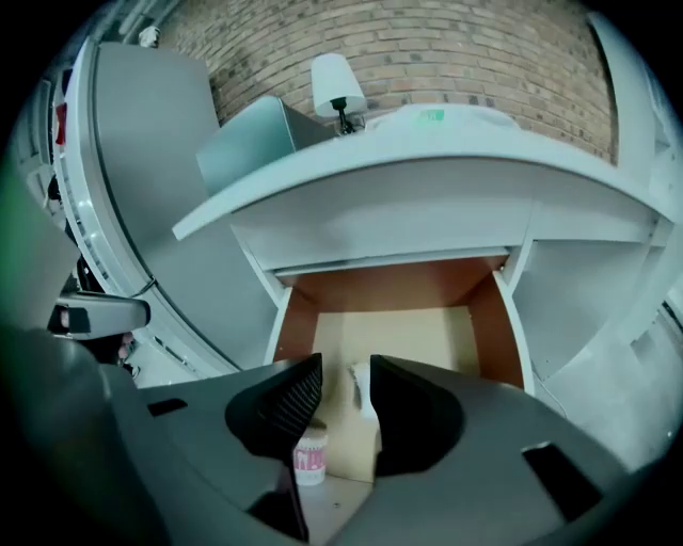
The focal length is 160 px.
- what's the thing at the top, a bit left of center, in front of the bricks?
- a small table lamp with a white shade
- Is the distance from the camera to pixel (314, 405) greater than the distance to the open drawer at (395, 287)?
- no
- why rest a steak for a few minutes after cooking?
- so it keeps more of its juices
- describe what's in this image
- A fisheye view past a gripper's black fingers shows a white desk with a pulled-out drawer holding a couple of small items, with a lamp on top and a brick wall behind.
